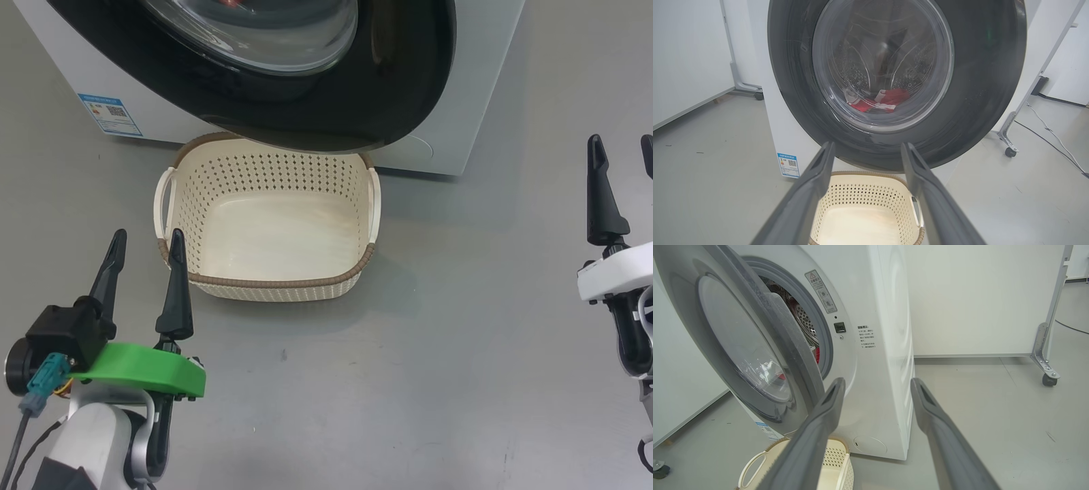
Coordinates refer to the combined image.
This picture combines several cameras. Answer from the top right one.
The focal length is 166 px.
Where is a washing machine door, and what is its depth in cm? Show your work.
Pixel: (976, 85)
Edges: (778, 86), (1016, 86)
Size in pixels = 1016 − 778 = 238 px
True size ≈ 47.2 cm
Depth = focal length × true size ÷ size in pixels = 166 × 47.2 ÷ 238 = 32.9 cm
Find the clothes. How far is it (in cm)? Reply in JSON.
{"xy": [888, 98], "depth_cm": 47.6}
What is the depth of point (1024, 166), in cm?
91.7
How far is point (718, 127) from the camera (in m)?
0.809
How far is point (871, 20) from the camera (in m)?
0.358
